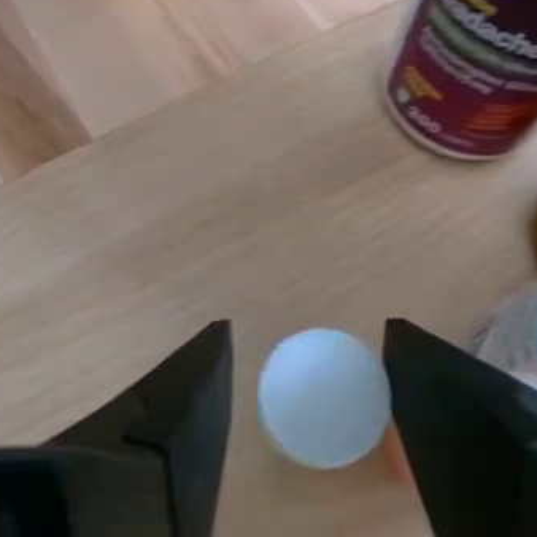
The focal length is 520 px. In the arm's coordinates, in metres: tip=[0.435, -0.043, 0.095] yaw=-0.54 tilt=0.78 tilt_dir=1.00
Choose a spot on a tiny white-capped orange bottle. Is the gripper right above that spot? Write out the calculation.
Tiny white-capped orange bottle: at (323, 397)
Going straight down, the gripper lands at: (317, 340)
Offset right in the picture ~ 0.000 m
Offset up in the picture ~ -0.014 m
Picture right, in the arm's axes = (cos(yaw), sin(yaw)) = (cos(-0.54), sin(-0.54)) = (0.858, -0.514)
Picture up, in the arm's axes = (-sin(yaw), cos(yaw)) = (0.514, 0.858)
Move = offset right * picture right + offset up * picture up = 0.000 * (0.858, -0.514) + (-0.014) * (0.514, 0.858) = (-0.007, -0.012) m
New position = tip + move = (0.435, -0.043) + (-0.007, -0.012) = (0.428, -0.055) m
Length of the move = sqrt((-0.007)**2 + (-0.012)**2) = 0.014 m
Lined up (within 0.02 m)? 0.014 < 0.02, so yes
